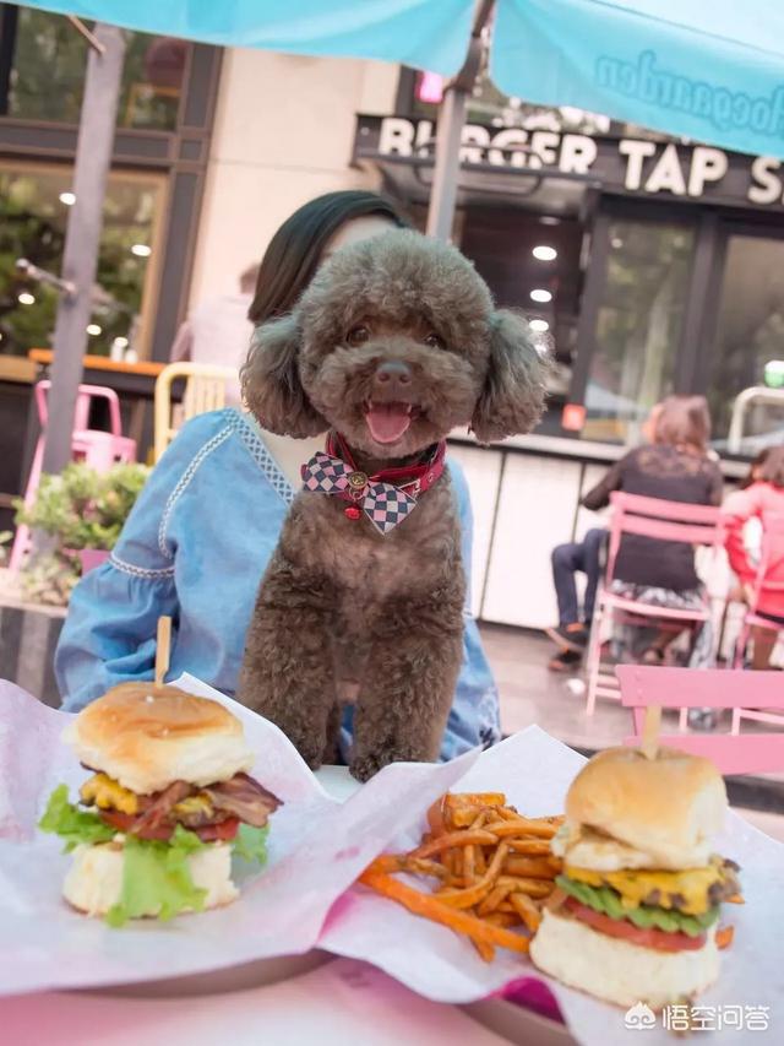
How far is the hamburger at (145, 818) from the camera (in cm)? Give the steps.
Opposite edges: (46, 803), (281, 803)
True size ≈ 18.9 cm
Size in pixels = 281 - 46 = 235 px
Focal length ≈ 1010 px
Distance = focal length * true size / size in pixels = 1010 * 18.9 / 235 = 81.2 cm
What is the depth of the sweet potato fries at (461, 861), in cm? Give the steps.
Opposite edges: (374, 860), (527, 954)
True size ≈ 15.8 cm
Size in pixels = sqrt((527 - 374)^2 + (954 - 860)^2) = 180 px
Distance = focal length * true size / size in pixels = 1010 * 15.8 / 180 = 88.7 cm
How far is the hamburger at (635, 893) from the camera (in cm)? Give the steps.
Opposite edges: (635, 747), (635, 1007)
True size ≈ 19.4 cm
Size in pixels = 1007 - 747 = 260 px
Distance = focal length * true size / size in pixels = 1010 * 19.4 / 260 = 75.4 cm
